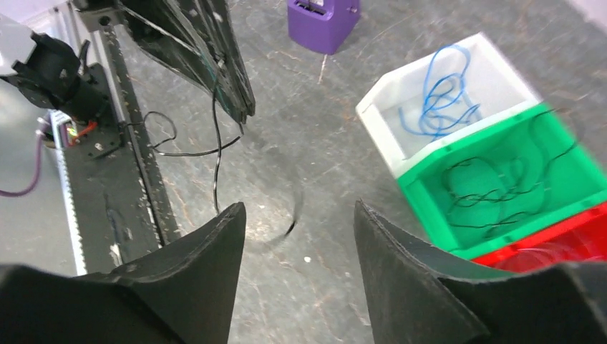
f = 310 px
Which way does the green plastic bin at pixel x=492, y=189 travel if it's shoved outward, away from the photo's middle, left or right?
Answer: right
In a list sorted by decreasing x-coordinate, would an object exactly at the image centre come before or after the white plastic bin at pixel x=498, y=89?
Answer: after
